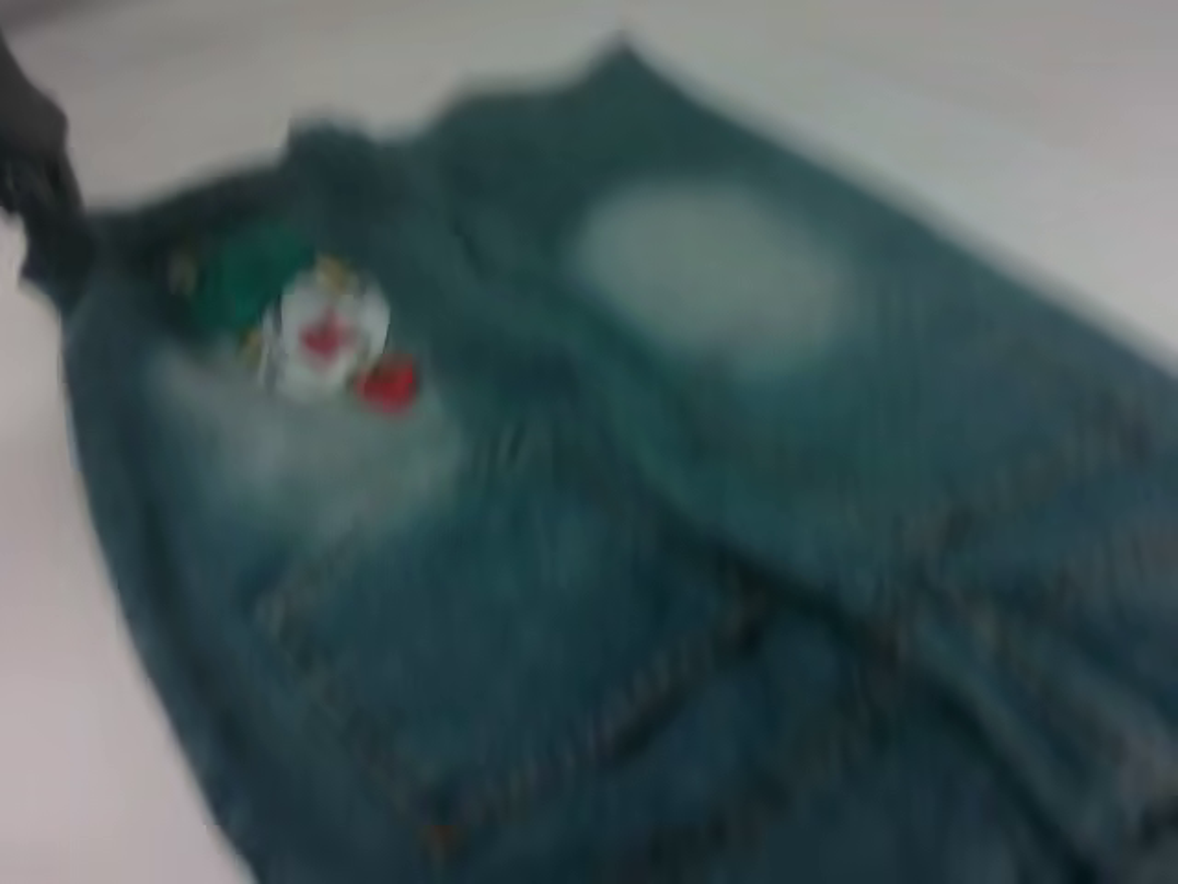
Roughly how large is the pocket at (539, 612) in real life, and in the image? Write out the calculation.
Physical size ≈ 11.9 cm
Endpoints: (335, 740), (669, 531)
Size in pixels = √((669 − 335)² + (740 − 531)²) = 394 px
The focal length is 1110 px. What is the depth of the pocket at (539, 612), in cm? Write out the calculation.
Depth = focal length × physical size / size in pixels = 1110 × 11.9 / 394 = 33.5 cm
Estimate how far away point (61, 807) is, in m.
0.313
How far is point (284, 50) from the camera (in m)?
0.705
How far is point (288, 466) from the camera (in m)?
0.402
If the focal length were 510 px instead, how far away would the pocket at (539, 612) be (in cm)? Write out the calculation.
Depth = focal length × physical size / size in pixels = 510 × 11.9 / 394 = 15.4 cm
